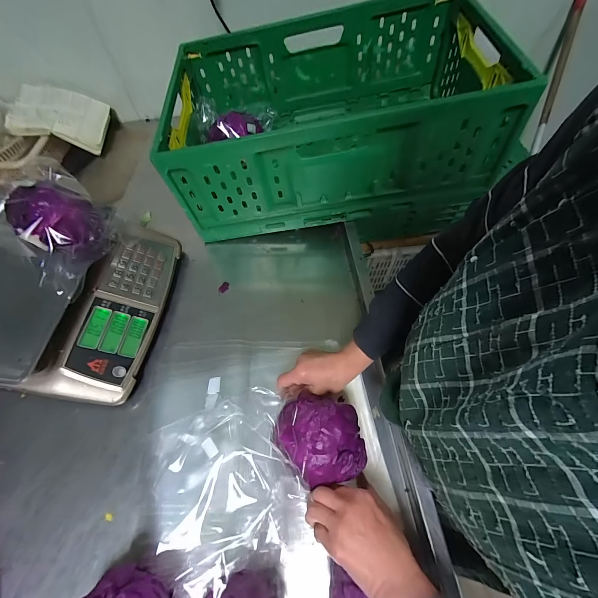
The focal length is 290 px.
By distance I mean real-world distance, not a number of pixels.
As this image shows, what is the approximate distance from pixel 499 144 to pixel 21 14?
1116 millimetres

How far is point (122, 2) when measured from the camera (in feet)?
2.411

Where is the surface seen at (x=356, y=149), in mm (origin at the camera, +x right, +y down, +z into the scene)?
(92, -243, 487)

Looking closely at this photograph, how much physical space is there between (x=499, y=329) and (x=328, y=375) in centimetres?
25.2

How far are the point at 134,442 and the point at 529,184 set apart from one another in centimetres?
58.7

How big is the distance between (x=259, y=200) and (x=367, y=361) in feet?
1.172

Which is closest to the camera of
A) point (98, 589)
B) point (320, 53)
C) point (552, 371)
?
point (552, 371)

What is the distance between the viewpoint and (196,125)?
683mm

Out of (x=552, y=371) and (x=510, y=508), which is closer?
(x=552, y=371)

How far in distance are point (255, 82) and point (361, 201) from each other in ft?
1.500

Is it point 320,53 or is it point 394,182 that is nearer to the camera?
point 394,182

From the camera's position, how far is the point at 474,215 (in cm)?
31.3

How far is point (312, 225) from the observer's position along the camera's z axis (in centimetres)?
63.1

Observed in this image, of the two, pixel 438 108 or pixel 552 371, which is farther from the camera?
pixel 438 108

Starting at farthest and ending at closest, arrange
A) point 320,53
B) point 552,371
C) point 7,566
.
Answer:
1. point 320,53
2. point 7,566
3. point 552,371

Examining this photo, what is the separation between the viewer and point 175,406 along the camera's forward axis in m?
0.478

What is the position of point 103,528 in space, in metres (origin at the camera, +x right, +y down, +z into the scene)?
(-0.276, 0.324, 0.399)

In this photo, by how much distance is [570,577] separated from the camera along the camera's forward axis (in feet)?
0.505

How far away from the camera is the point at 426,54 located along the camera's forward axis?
0.685 metres

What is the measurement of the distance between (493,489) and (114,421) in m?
0.520

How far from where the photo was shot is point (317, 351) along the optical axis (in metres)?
0.471

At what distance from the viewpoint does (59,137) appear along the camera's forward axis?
0.716 meters

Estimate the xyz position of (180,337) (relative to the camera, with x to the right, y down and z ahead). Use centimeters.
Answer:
(-22.2, 7.2, 53.7)
